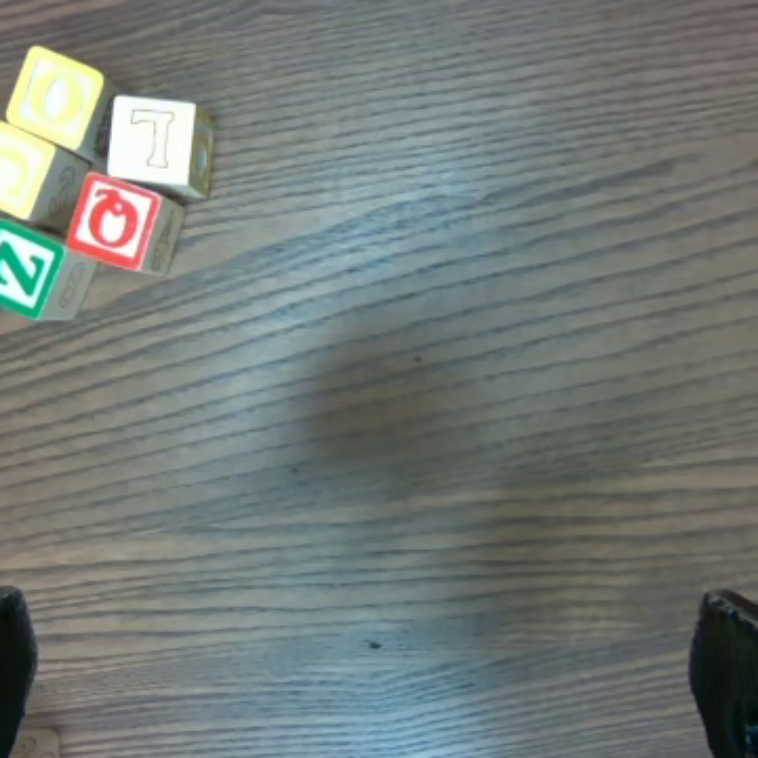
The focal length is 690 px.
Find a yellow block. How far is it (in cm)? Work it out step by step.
Pixel: (57, 91)
Edge pixels: (43, 136), (73, 59)
Size in the image = √((73 - 43)² + (136 - 59)²) = 83 px
Physical size ≈ 2.9 cm
Depth = focal length × physical size / size in the image = 690 × 2.9 / 83 = 24.1 cm
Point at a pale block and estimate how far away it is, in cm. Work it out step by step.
Pixel: (161, 150)
Edge pixels: (109, 141), (212, 152)
Size in the image = √((212 - 109)² + (152 - 141)²) = 104 px
Physical size ≈ 3.7 cm
Depth = focal length × physical size / size in the image = 690 × 3.7 / 104 = 24.5 cm
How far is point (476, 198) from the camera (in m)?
0.27
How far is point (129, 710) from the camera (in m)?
0.30
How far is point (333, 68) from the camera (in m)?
0.27
